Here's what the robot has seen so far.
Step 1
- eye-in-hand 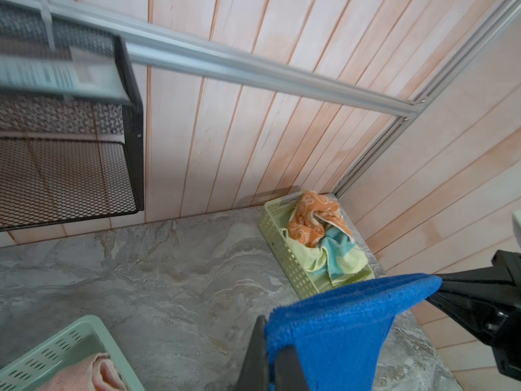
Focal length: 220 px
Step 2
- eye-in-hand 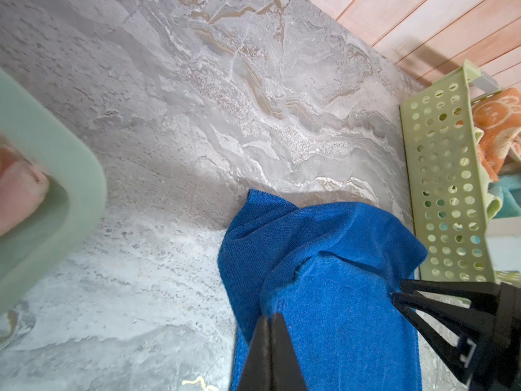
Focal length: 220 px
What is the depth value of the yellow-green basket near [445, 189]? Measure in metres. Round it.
0.27 metres from the camera.
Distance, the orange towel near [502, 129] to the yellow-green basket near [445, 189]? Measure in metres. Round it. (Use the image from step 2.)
approx 0.14 metres
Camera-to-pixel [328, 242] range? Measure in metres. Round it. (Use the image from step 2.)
0.20 metres.
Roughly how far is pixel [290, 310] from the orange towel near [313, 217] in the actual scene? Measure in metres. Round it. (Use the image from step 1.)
Around 0.56 metres, point to point.
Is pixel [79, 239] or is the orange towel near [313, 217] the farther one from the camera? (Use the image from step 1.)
The farther one is the orange towel near [313, 217].
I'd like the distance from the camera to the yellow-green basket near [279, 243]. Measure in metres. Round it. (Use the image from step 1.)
0.56 metres.
